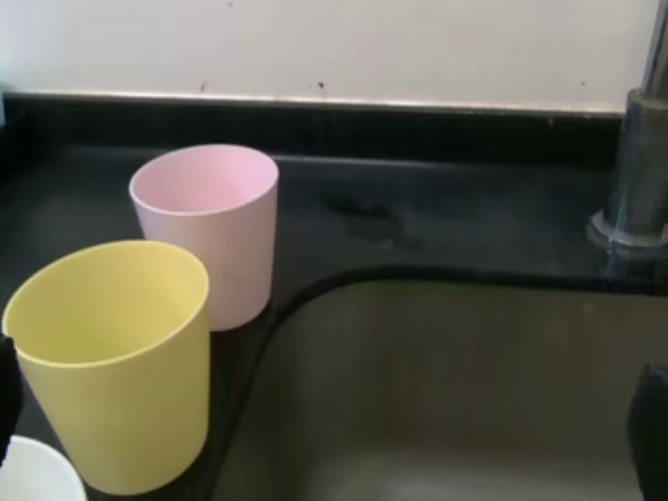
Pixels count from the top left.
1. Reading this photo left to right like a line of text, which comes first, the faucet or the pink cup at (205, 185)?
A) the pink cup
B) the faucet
A) the pink cup
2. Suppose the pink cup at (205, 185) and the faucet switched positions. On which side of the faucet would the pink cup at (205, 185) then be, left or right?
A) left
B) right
B) right
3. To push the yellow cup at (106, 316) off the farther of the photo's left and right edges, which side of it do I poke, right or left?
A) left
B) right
A) left
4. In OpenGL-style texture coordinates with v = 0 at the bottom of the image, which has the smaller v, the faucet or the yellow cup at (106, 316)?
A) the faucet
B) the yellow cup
B) the yellow cup
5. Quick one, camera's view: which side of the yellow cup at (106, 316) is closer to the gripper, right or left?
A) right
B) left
A) right
